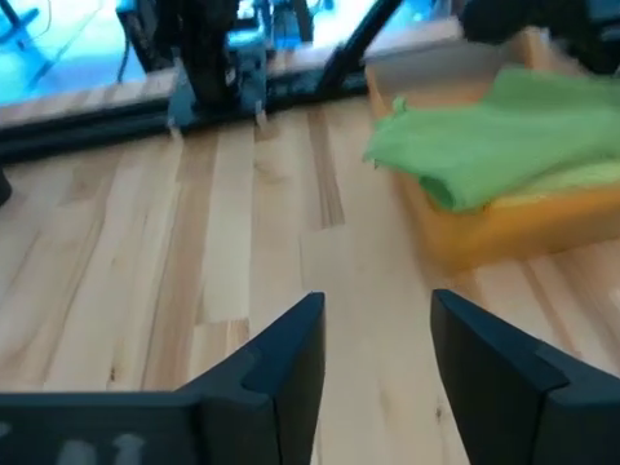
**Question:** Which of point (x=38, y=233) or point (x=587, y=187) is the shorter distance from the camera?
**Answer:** point (x=587, y=187)

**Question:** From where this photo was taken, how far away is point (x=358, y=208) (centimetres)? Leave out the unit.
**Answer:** 38.7

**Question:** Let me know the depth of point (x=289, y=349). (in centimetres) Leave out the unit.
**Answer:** 7.2

